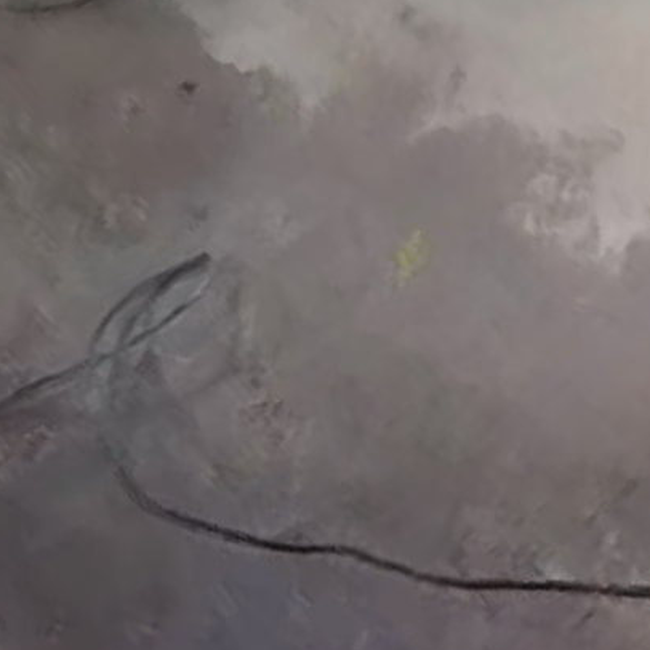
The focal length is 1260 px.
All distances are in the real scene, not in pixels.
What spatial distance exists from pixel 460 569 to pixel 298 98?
0.494m

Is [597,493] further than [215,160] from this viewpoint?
No

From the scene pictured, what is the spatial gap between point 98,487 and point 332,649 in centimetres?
23.4

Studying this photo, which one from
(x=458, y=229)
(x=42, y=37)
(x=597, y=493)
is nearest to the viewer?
(x=597, y=493)

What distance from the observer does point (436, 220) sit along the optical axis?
1158 millimetres

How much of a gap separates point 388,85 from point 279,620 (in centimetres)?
52.7

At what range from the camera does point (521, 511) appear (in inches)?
39.88

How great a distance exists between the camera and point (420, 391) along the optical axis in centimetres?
108.0

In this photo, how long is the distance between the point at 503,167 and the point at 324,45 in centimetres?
22.8

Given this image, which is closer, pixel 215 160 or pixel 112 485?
pixel 112 485

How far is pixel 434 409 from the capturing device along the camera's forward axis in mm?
1072

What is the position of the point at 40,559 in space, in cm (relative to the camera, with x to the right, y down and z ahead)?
(-22.3, 18.6, 104.1)

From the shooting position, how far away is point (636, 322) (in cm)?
108.0

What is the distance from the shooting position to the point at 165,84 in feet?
4.067

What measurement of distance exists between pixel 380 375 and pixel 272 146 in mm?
262

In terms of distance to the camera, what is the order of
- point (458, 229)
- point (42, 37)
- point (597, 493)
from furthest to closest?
point (42, 37) > point (458, 229) > point (597, 493)

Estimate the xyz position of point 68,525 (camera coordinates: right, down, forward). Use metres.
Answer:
(-0.204, 0.161, 1.052)

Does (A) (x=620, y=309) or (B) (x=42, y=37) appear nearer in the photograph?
(A) (x=620, y=309)

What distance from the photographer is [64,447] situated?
1071mm

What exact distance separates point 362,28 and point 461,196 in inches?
8.68

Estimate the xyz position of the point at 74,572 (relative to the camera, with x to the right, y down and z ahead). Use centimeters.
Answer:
(-19.6, 19.6, 103.8)

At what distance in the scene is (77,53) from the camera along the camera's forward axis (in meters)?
1.278

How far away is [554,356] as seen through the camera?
1082 mm
